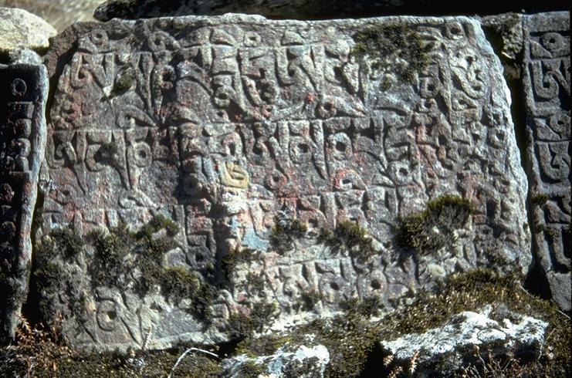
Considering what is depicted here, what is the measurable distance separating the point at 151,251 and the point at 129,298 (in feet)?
0.73

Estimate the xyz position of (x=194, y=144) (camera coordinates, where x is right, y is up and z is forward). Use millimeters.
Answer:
(-405, 195, 4055)

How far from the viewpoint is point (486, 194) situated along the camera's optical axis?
4137 mm

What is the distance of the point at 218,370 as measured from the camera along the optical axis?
3.87 m

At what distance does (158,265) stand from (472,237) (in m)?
1.40

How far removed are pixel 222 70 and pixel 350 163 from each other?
2.33 ft

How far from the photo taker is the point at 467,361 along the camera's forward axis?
377 cm

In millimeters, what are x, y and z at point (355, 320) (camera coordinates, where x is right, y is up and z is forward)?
(302, -572, 3998)

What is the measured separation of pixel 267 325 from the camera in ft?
13.0

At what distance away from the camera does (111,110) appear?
4.13m

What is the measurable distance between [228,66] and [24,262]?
124cm

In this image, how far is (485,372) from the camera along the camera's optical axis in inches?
146

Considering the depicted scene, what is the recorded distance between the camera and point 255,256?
4.00 m

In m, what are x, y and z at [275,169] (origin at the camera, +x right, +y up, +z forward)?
(-0.05, 0.09, 4.07)

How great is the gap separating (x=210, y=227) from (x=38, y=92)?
0.98 metres

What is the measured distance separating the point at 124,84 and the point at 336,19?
1040mm

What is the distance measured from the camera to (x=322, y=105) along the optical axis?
412 centimetres

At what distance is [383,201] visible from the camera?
13.4 ft
